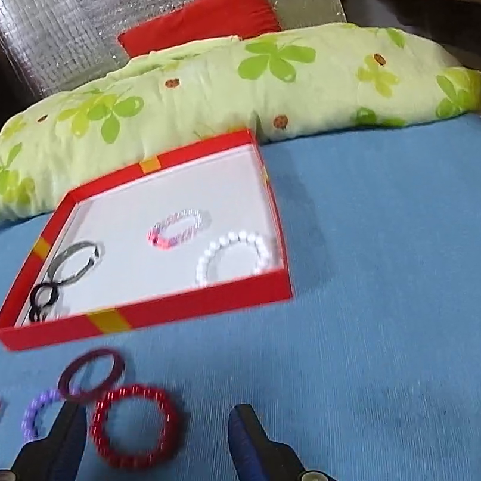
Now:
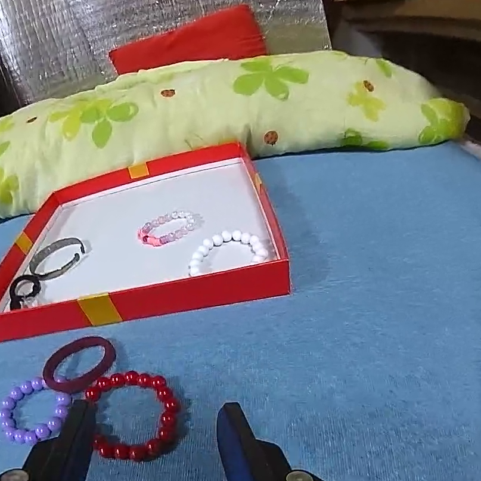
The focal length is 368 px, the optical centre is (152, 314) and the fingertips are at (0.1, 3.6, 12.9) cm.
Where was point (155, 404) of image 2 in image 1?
[159, 416]
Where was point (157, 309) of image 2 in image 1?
[164, 317]
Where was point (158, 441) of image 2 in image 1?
[159, 451]
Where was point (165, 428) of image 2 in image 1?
[166, 438]
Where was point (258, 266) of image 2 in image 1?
[257, 276]
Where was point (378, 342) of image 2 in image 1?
[380, 349]
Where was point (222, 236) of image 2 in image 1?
[228, 237]
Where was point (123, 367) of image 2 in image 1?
[131, 378]
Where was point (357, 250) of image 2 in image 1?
[365, 247]
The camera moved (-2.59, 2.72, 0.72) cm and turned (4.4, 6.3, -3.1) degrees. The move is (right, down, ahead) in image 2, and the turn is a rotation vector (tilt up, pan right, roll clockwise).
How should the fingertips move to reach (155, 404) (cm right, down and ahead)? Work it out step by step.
In image 1: (159, 416)
Lens distortion: small
Without the rotation = (159, 416) rotated by (-4.4, -6.3, 3.1) degrees = (112, 447)
Parallax in x = 112 - 155 = -43 px
Pixels from centre = 112 - 152 = -40 px
Depth = (focal length * move right - pixels from centre * move ahead) / parallax = (368 * (-2.59) - (-40) * 0.72) / (-43) = (-953.12 - (-28.8)) / (-43) = -924.32 / (-43) = 21.5 cm
Right of the camera = (x - centre x) * depth / focal length = (155 - 152) * 21.5 / 368 = 0.2 cm
Down from the camera = (y - centre y) * depth / focal length = (404 - 314) * 21.5 / 368 = 5.3 cm
Offset = (right, down, depth) - fingertips = (0.2, 5.3, 21.5) - (0.1, 3.6, 12.9) = (0.1, 1.7, 8.6) cm
Would closing now pinch that exact spot? no
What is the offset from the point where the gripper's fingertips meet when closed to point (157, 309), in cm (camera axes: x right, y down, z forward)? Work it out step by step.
In image 1: (164, 317)
Lens distortion: small
Without the rotation = (164, 317) rotated by (-4.4, -6.3, 3.1) degrees = (122, 345)
Parallax in y = 345 - 309 = 36 px
Pixels from centre = 345 - 314 = 31 px
Depth = (focal length * move down - pixels from centre * move ahead) / parallax = (368 * 2.72 - 31 * 0.72) / 36 = (1000.96 - 22.32) / 36 = 978.64 / 36 = 27.2 cm
Right of the camera = (x - centre x) * depth / focal length = (157 - 152) * 27.2 / 368 = 0.4 cm
Down from the camera = (y - centre y) * depth / focal length = (309 - 314) * 27.2 / 368 = -0.4 cm
Offset = (right, down, depth) - fingertips = (0.4, -0.4, 27.2) - (0.1, 3.6, 12.9) = (0.3, -4.0, 14.3) cm
Would closing now pinch that exact spot? no
